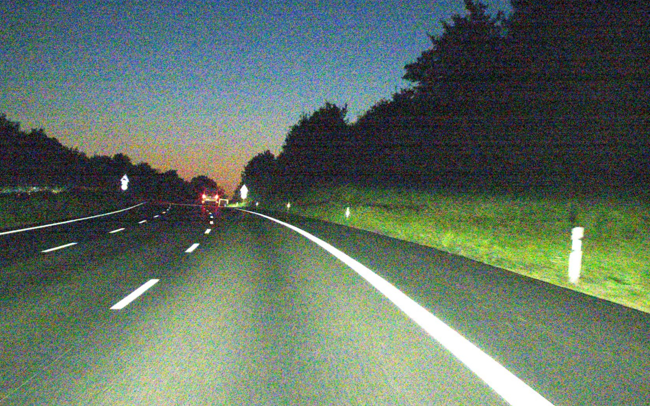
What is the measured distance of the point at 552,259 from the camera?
92.4 ft

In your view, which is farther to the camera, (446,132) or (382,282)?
(446,132)

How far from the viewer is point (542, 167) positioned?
137ft

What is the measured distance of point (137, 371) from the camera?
1154 cm

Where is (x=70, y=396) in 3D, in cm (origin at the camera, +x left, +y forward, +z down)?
(191, 1007, 145)

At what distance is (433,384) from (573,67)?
4148cm

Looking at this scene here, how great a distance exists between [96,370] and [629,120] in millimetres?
24954

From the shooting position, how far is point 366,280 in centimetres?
2391

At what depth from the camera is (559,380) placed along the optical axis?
11.1 metres

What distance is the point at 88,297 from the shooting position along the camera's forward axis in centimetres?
1949

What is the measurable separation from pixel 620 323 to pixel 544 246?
1326 centimetres

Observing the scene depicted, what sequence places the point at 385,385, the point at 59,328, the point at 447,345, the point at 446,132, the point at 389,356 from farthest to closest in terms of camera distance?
the point at 446,132, the point at 59,328, the point at 447,345, the point at 389,356, the point at 385,385

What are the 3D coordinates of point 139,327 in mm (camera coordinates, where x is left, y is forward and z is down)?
(2142, 15500, 1431)

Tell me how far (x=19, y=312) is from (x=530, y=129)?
35436 mm

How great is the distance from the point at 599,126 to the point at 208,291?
1978 centimetres

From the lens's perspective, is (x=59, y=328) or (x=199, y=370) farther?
(x=59, y=328)

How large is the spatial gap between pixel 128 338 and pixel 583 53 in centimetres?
3890

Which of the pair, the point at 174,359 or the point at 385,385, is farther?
the point at 174,359

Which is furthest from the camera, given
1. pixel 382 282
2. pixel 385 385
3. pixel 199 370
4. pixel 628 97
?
pixel 628 97

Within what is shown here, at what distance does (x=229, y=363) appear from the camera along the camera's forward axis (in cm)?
1214

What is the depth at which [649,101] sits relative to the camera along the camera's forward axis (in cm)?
3336

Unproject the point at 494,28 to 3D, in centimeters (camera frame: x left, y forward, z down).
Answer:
(-951, 7570, -977)

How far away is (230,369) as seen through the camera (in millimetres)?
11754
